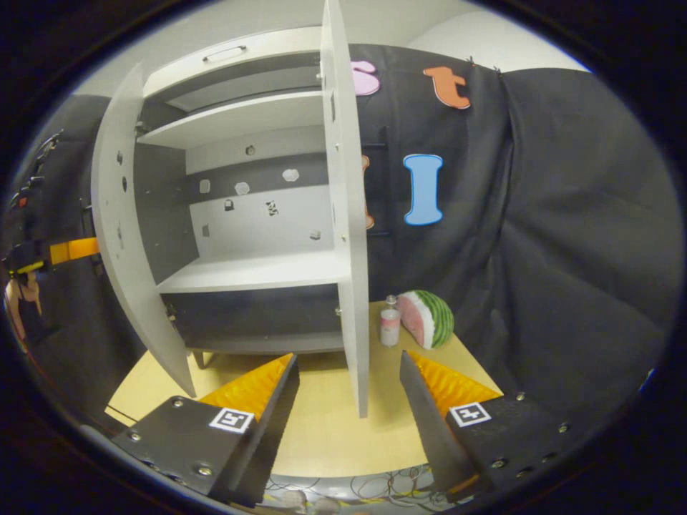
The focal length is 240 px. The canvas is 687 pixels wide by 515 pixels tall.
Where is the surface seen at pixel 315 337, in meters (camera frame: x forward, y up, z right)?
(0.283, -0.120, -0.038)

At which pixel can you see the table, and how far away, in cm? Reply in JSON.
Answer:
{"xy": [315, 430], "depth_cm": 20.9}

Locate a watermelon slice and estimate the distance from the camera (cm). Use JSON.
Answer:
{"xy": [431, 319], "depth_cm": 34.7}

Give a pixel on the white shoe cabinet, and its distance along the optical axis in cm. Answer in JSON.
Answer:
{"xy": [242, 115], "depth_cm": 21.4}

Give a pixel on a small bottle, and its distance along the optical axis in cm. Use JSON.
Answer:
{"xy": [391, 324], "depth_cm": 36.1}

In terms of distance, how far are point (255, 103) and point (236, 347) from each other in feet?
1.143

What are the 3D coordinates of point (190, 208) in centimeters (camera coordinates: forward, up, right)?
(34.4, 10.6, -28.4)

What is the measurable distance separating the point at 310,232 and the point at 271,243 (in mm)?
73

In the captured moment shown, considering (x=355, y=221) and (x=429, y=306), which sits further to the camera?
(x=429, y=306)

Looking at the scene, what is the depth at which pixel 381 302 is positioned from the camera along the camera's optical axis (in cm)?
52.8

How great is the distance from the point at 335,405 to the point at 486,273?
498 mm

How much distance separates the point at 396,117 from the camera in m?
0.358

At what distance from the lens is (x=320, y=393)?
0.915ft

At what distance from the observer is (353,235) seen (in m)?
0.096

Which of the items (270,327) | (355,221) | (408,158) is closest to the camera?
(355,221)

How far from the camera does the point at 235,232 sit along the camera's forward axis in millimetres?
376

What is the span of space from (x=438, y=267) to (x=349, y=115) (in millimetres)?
486

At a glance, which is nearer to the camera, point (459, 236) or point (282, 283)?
point (282, 283)

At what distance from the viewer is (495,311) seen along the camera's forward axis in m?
0.517

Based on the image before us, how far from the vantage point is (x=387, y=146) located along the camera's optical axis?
15.14 inches

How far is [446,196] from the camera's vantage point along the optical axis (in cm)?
42.7
